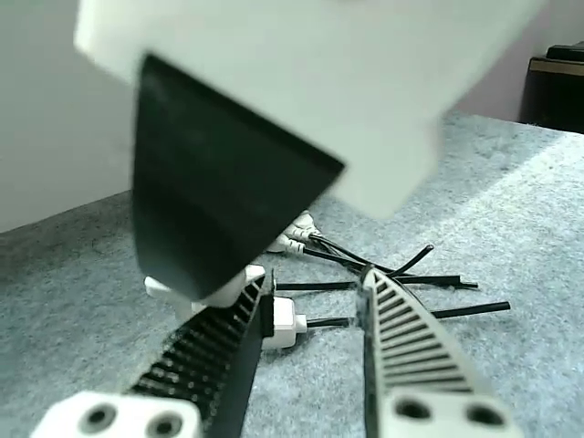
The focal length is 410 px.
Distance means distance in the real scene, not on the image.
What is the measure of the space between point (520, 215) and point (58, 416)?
0.387 m

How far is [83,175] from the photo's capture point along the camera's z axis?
43.7cm

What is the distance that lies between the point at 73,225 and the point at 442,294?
1.073 feet

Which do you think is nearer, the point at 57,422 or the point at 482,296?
the point at 57,422

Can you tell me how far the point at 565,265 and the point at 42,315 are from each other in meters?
0.376

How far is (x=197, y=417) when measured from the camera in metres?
0.071

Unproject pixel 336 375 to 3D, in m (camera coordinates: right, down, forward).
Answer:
(0.025, 0.088, 0.232)

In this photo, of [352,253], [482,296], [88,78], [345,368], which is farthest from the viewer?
[88,78]

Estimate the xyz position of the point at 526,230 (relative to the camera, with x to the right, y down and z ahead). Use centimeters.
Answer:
(19.7, 1.0, 34.8)

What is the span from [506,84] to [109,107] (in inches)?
31.68

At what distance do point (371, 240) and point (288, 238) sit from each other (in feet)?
0.229

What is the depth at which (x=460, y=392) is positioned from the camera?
7.9 cm

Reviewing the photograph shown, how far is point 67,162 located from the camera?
422 millimetres

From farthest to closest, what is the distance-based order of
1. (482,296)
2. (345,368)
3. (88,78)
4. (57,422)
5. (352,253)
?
(88,78)
(352,253)
(482,296)
(345,368)
(57,422)

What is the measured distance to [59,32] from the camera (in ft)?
1.227

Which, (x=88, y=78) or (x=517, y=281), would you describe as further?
(x=88, y=78)

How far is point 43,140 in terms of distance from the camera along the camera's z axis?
40.0 cm

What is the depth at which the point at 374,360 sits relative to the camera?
0.090m

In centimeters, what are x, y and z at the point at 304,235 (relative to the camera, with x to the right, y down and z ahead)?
(1.0, 1.5, 34.7)

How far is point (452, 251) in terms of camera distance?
0.327 meters

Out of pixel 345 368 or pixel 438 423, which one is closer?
pixel 438 423

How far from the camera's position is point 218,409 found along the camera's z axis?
0.260 ft

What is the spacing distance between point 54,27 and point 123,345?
0.967ft
